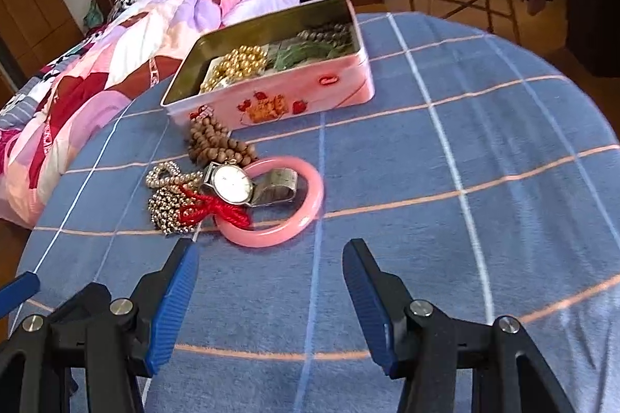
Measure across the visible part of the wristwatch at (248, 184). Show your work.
Actual span ≈ 6.4 cm
Edges: (202, 181), (296, 189)
Apparent span = √((296 − 202)² + (189 − 181)²) = 94 px
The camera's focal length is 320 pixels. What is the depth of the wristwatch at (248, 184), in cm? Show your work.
Distance from the camera = focal length × actual span / apparent span = 320 × 6.4 / 94 = 21.8 cm
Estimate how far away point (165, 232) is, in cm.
23.3
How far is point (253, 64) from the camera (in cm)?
34.4
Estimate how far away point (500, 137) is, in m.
0.178
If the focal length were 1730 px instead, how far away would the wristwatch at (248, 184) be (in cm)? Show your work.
Distance from the camera = focal length × actual span / apparent span = 1730 × 6.4 / 94 = 117.8 cm
